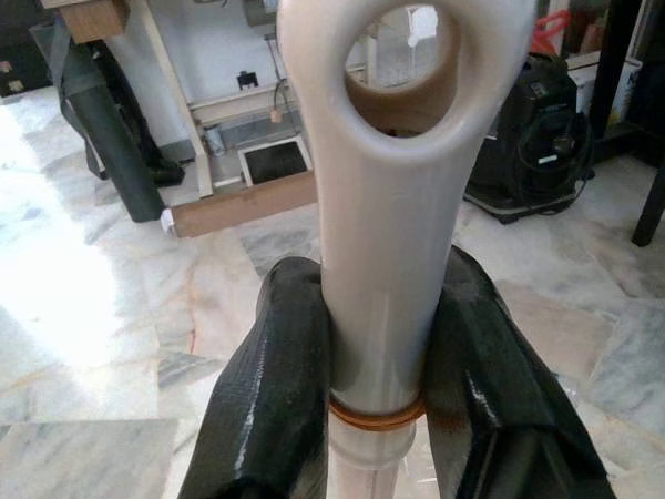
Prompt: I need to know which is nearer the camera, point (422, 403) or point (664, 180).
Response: Point (422, 403) is the nearer one.

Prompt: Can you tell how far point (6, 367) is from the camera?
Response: Roughly 47.1 in.

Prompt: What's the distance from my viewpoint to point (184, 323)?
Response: The depth is 48.1 in.

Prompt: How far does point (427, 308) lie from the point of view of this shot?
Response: 3.0 in, roughly.

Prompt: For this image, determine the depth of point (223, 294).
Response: Around 50.5 in.

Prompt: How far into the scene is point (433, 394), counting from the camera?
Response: Somewhere near 3.1 in.

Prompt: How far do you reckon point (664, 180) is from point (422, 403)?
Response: roughly 50.0 in

